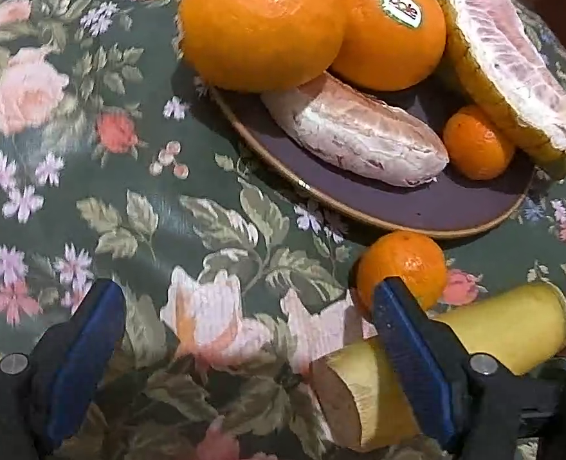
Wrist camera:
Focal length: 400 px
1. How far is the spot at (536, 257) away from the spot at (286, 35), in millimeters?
160 millimeters
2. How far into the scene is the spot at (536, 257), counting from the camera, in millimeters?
172 millimeters
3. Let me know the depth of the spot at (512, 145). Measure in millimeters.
158 millimeters
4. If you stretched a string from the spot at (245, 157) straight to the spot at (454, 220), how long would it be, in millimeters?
92 millimeters
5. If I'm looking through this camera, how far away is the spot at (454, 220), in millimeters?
158 millimeters
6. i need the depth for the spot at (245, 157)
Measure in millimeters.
153 millimeters
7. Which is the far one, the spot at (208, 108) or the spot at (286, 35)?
the spot at (208, 108)
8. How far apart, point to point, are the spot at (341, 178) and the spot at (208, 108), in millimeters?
62 millimeters
